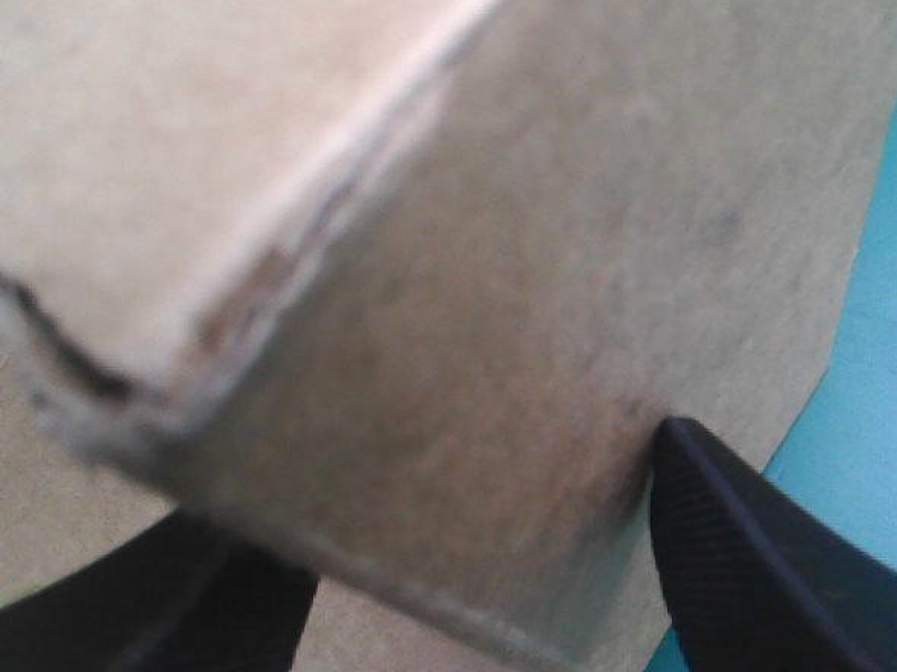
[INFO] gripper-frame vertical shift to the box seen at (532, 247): up: 5.1 centimetres
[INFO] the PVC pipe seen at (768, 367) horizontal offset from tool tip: not in the image
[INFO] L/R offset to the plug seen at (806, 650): can't see any plug
